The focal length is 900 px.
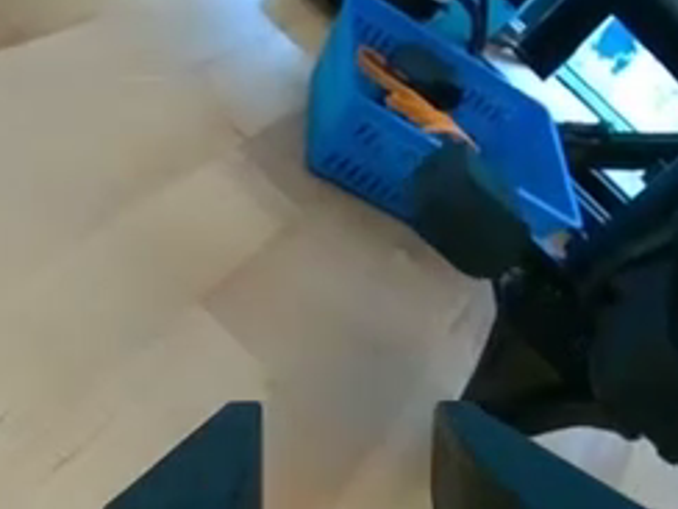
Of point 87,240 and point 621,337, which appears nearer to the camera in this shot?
point 621,337

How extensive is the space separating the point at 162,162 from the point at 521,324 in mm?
174

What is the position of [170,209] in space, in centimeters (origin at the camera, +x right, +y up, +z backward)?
(-7.4, 1.9, -39.1)

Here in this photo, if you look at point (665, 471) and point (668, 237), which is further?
point (665, 471)

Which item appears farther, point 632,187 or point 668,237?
point 632,187

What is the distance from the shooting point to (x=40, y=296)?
0.318 m

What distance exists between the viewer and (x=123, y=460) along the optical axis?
297mm

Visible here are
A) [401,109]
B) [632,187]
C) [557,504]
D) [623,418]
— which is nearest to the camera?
[557,504]

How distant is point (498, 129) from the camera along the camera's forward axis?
0.574m

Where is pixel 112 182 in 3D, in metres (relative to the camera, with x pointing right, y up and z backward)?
(-0.097, 0.031, -0.379)

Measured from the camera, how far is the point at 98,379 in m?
0.311

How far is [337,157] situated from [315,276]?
0.073 metres

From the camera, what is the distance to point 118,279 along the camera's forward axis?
346 mm

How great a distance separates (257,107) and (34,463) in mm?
258

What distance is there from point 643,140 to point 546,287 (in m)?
0.270

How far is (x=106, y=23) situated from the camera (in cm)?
44.8

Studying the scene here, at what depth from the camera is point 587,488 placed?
82 mm

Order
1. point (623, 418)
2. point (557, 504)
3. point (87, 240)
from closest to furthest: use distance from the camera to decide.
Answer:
point (557, 504) → point (623, 418) → point (87, 240)

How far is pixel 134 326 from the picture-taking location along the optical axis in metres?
0.336

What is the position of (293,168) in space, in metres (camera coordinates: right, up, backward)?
(-0.025, 0.044, -0.468)

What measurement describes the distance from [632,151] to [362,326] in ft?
0.837

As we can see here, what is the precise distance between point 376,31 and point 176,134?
0.156 metres

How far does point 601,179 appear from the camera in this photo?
2.089 feet
